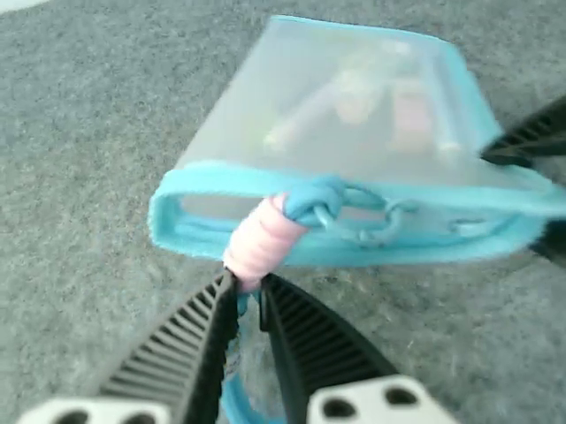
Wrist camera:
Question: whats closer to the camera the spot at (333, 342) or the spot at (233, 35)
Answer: The spot at (333, 342).

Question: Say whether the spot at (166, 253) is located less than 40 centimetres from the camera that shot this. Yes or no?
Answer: Yes.

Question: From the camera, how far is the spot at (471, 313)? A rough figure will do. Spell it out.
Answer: Nineteen centimetres.

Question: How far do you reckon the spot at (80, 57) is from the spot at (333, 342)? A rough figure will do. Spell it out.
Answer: Thirty-one centimetres.

